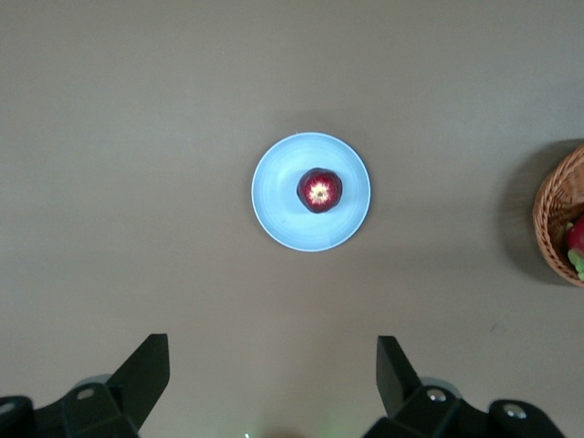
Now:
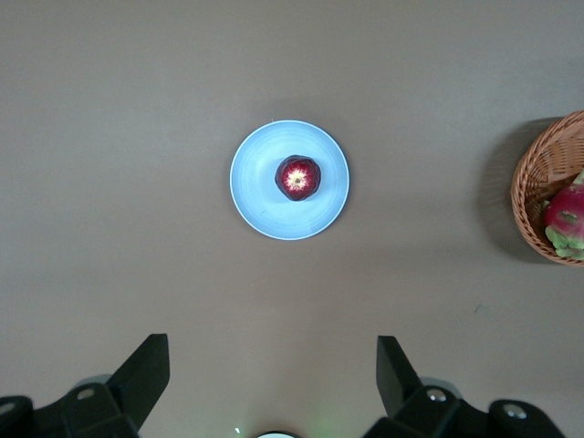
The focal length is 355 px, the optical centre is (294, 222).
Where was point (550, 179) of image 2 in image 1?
[574, 201]
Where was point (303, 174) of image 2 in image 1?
[326, 188]
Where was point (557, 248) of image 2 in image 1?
[579, 272]
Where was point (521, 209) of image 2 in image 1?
[544, 231]
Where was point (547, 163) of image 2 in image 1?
[572, 185]
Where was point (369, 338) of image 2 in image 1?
hidden
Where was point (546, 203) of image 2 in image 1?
[569, 225]
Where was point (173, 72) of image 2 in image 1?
[200, 81]
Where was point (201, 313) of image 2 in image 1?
[216, 319]
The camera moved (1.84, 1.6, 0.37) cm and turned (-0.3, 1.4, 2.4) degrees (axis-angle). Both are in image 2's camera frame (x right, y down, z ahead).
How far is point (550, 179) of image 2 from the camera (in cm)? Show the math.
In image 1: (574, 201)
Lens distortion: small
Without the rotation = (574, 201) rotated by (0.3, -1.4, -2.4) degrees = (559, 188)
Parallax in x = 559 - 550 = 9 px, too small to triangulate
Depth ≈ 58.6 cm
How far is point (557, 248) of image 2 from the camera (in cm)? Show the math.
In image 1: (579, 272)
Lens distortion: small
Without the rotation = (579, 272) rotated by (0.3, -1.4, -2.4) degrees = (567, 258)
Parallax in x = 567 - 557 = 10 px
Pixels from centre = 567 - 294 = 273 px
Depth = (focal length × move right - pixels from centre × move ahead) / parallax = (355 × 1.84 - 273 × 0.37) / 10 = (653.2 - 101.01) / 10 = 552.19 / 10 = 55.2 cm
